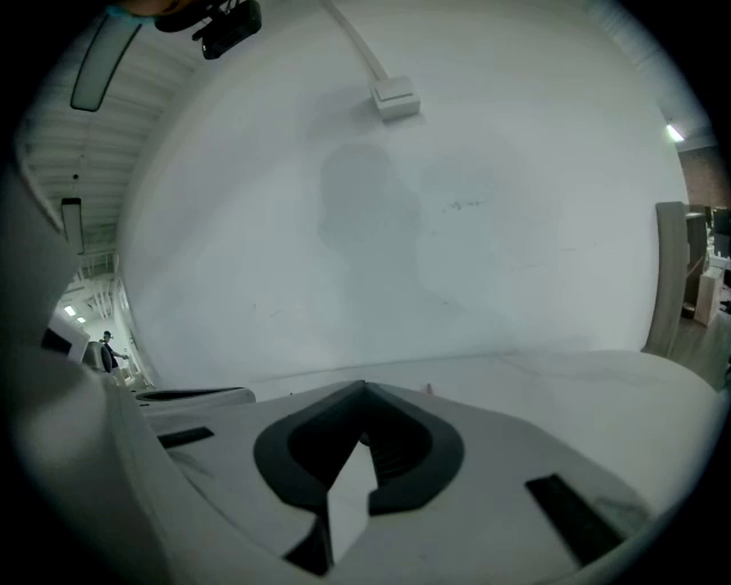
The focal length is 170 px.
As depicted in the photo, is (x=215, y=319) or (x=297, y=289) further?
(x=215, y=319)

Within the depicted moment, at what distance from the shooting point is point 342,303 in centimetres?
39.0

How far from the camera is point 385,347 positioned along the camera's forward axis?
1.266 ft

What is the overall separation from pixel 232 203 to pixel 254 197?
0.306 feet

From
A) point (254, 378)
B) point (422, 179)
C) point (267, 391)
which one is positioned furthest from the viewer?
point (254, 378)

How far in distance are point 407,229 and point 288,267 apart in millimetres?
291

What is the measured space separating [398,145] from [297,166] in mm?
231

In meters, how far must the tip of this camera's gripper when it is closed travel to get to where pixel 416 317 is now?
0.28

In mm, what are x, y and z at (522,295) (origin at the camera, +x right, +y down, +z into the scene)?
(339, 10, 295)

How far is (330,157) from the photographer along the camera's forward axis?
1.049 ft

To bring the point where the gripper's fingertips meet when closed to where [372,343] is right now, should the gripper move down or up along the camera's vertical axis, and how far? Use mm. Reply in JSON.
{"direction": "down", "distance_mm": 70}

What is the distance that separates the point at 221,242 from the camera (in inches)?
17.09

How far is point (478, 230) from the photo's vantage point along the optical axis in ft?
0.98

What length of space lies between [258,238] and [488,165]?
0.56 meters

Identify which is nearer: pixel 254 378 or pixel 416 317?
pixel 416 317

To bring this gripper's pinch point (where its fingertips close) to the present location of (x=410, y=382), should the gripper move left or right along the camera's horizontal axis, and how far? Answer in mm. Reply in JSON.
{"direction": "right", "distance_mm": 97}

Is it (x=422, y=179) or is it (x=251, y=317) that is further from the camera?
(x=251, y=317)

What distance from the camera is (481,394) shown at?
22.8 centimetres

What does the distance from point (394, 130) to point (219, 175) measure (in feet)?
1.74

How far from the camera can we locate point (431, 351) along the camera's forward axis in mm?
362

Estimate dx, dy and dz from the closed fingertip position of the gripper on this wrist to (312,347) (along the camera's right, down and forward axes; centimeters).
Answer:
(-13.2, 9.8, 32.5)

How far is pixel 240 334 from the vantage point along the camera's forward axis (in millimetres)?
485

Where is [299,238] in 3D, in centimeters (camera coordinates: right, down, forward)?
(-15.3, -12.3, 38.0)

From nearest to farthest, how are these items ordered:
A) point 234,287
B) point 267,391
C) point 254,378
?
point 267,391 < point 234,287 < point 254,378

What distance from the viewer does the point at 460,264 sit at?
319 millimetres

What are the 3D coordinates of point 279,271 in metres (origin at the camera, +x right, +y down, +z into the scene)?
(-0.218, -0.049, 0.409)

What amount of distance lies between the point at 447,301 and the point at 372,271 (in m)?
0.17
